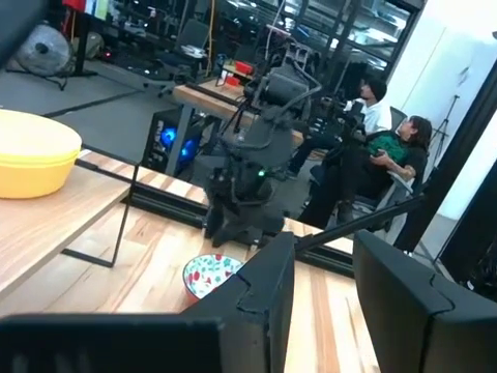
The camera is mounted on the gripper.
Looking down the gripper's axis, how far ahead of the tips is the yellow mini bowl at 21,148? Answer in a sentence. The remaining forward travel before the fingers are even with the yellow mini bowl at 21,148 is 228mm.
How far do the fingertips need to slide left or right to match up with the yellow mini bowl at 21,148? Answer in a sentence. The left-right offset of the yellow mini bowl at 21,148 with respect to the end effector is 286mm left.
